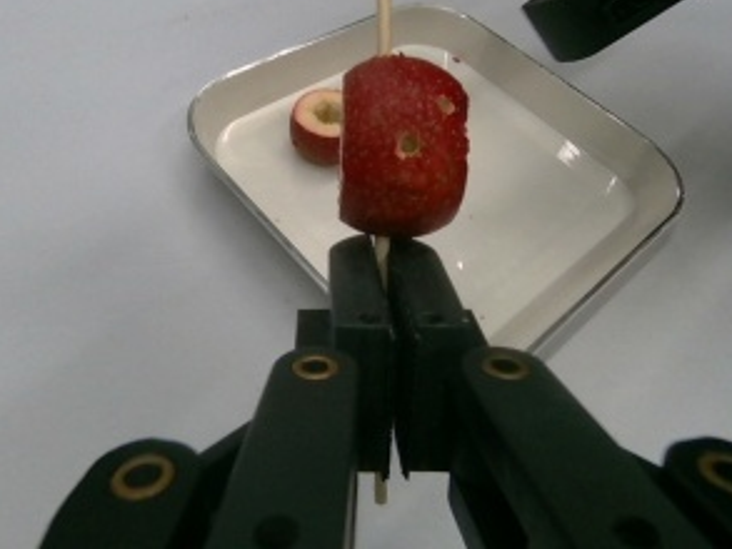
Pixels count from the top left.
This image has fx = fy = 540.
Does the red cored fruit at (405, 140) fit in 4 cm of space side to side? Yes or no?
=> Yes.
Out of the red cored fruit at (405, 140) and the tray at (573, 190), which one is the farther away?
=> tray
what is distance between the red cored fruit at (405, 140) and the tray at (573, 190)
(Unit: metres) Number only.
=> 0.158
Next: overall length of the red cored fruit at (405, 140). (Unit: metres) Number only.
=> 0.031
